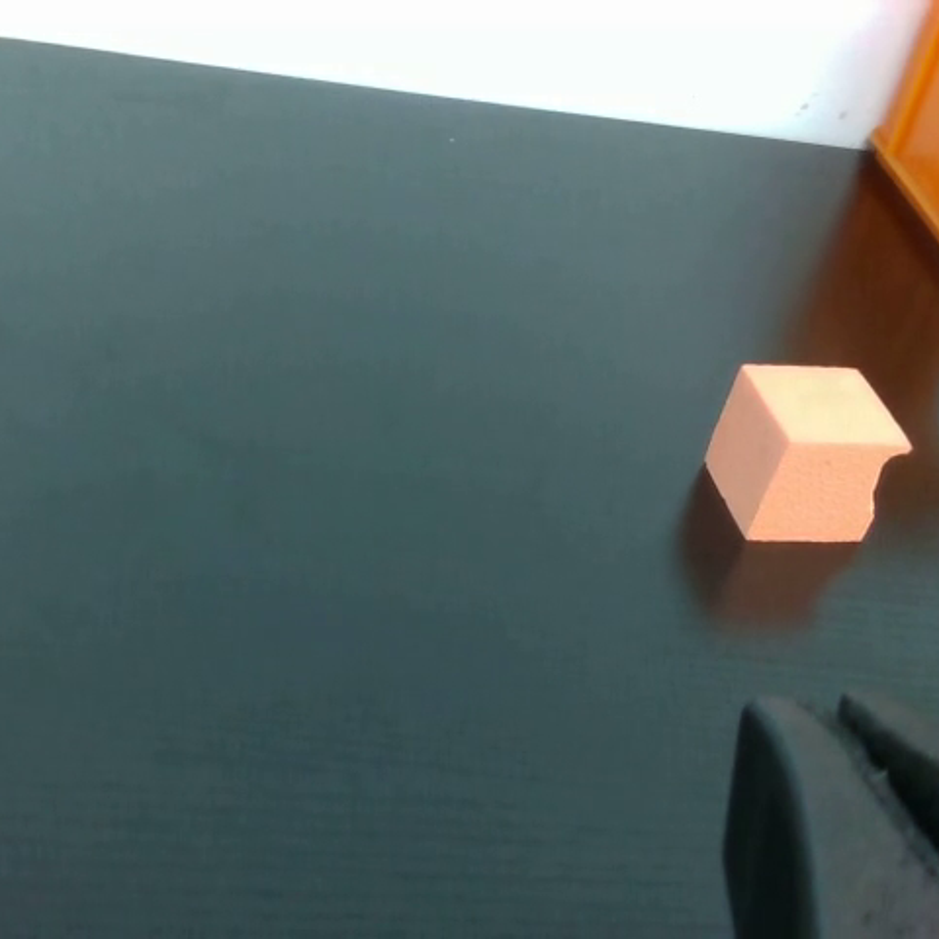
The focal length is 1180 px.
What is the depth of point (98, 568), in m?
0.30
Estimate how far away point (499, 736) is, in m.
0.27
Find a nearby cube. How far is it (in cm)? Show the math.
Pixel: (804, 456)
Endpoints: (705, 453), (902, 453)
Size in pixels = 902 - 705 = 197 px
Real size ≈ 5.6 cm
Depth = focal length * real size / size in pixels = 1180 * 5.6 / 197 = 33.5 cm
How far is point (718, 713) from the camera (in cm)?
28.9
